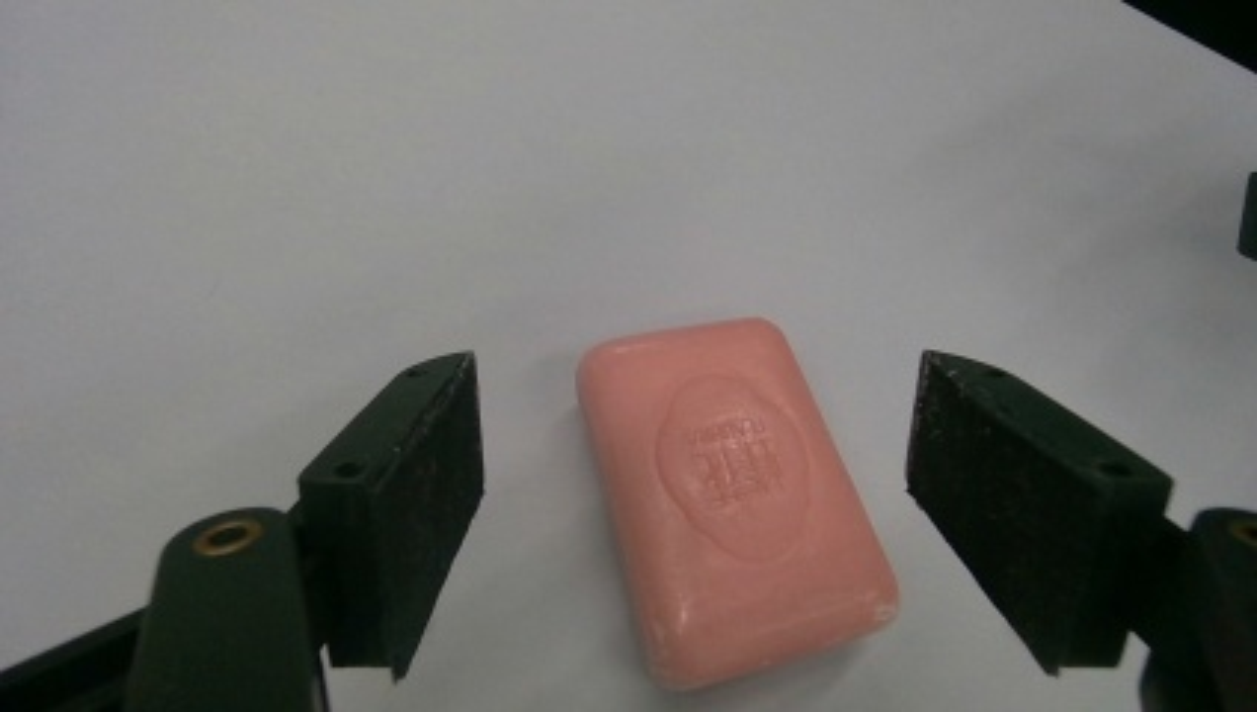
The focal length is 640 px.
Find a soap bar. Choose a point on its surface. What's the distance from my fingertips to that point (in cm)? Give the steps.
Where the fingertips would meet: pixel (687, 393), depth ~ 11.2 cm
Soap bar: pixel (757, 571), depth ~ 12.6 cm
Forward = object depth - fingertip depth = 12.6 - 11.2 = 1.4 cm
Right of the fingertips ~ 1.5 cm
Down from the fingertips ~ 3.6 cm
Total distance = sqrt(forward**2 + right**2 + down**2) = sqrt(1.4**2 + 1.5**2 + 3.6**2) = 4.1 cm
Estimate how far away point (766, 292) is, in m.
0.198
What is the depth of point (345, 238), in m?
0.194
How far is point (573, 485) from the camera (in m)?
0.159
